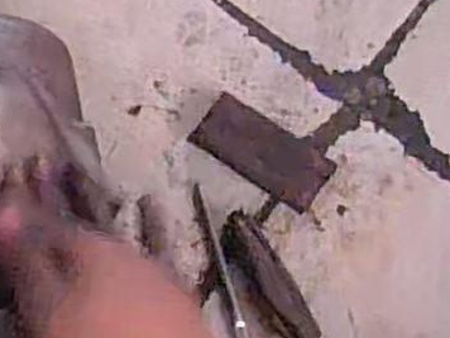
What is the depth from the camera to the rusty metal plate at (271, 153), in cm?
60.5
